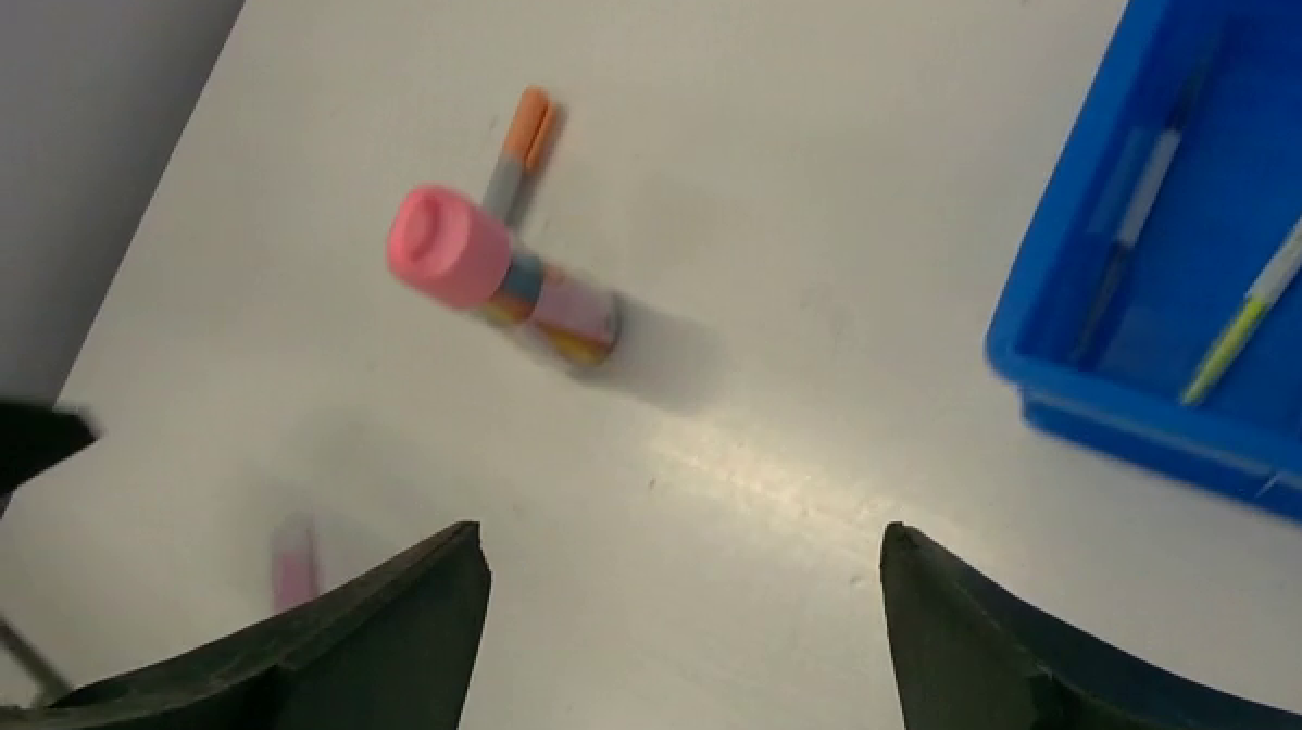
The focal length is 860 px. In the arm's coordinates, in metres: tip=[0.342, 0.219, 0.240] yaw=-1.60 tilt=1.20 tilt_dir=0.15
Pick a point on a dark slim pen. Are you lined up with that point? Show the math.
Dark slim pen: pixel (1142, 192)
Going straight down, the gripper lands at: (932, 625)
Error right in the picture ≈ 0.096 m
Error up in the picture ≈ 0.162 m
Picture right, in the arm's axes = (cos(yaw), sin(yaw)) = (cos(-1.60), sin(-1.60)) = (-0.029, -1.000)
Picture up, in the arm's axes = (-sin(yaw), cos(yaw)) = (1.000, -0.029)
Move = error right × picture right + error up × picture up = 0.096 × (-0.029, -1.000) + 0.162 × (1.000, -0.029) = (0.159, -0.101) m
Target = tip + move = (0.342, 0.219) + (0.159, -0.101) = (0.501, 0.118) m
Distance to move = √(0.159² + (-0.101)²) = 0.188 m
Lined up (within 0.02 m)? 0.188 ≥ 0.02, so no
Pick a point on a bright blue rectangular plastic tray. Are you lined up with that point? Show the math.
Bright blue rectangular plastic tray: pixel (1129, 409)
Going straight down, the gripper lands at: (932, 625)
Error right in the picture ≈ 0.078 m
Error up in the picture ≈ 0.055 m
Picture right, in the arm's axes = (cos(yaw), sin(yaw)) = (cos(-1.60), sin(-1.60)) = (-0.029, -1.000)
Picture up, in the arm's axes = (-sin(yaw), cos(yaw)) = (1.000, -0.029)
Move = error right × picture right + error up × picture up = 0.078 × (-0.029, -1.000) + 0.055 × (1.000, -0.029) = (0.053, -0.080) m
Target = tip + move = (0.342, 0.219) + (0.053, -0.080) = (0.395, 0.139) m
Distance to move = √(0.053² + (-0.080)²) = 0.096 m
Lined up (within 0.02 m)? 0.096 ≥ 0.02, so no
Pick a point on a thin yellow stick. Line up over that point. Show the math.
Thin yellow stick: pixel (1292, 255)
Going straight down, the gripper lands at: (932, 625)
Error right in the picture ≈ 0.141 m
Error up in the picture ≈ 0.127 m
Picture right, in the arm's axes = (cos(yaw), sin(yaw)) = (cos(-1.60), sin(-1.60)) = (-0.029, -1.000)
Picture up, in the arm's axes = (-sin(yaw), cos(yaw)) = (1.000, -0.029)
Move = error right × picture right + error up × picture up = 0.141 × (-0.029, -1.000) + 0.127 × (1.000, -0.029) = (0.123, -0.145) m
Target = tip + move = (0.342, 0.219) + (0.123, -0.145) = (0.465, 0.074) m
Distance to move = √(0.123² + (-0.145)²) = 0.190 m
Lined up to begin with (within 0.02 m)? 0.190 ≥ 0.02, so no
